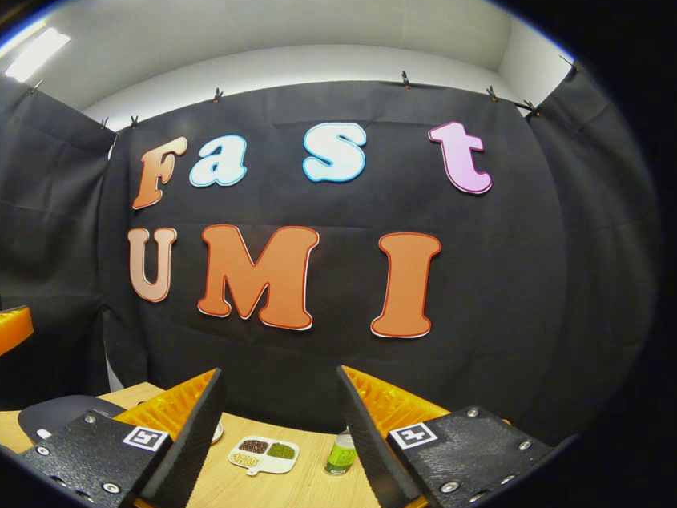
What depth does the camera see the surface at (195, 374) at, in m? 0.633m from the camera.
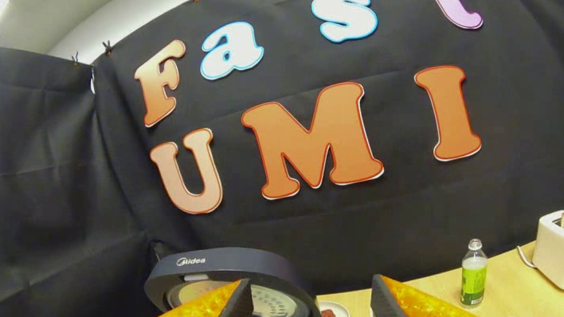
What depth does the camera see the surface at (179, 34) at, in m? 0.854m from the camera.
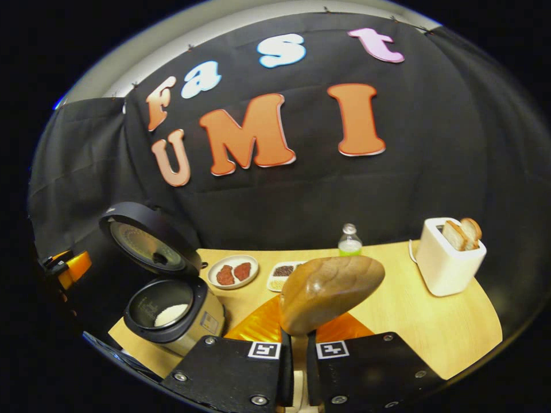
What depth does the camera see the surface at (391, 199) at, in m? 0.538m from the camera.
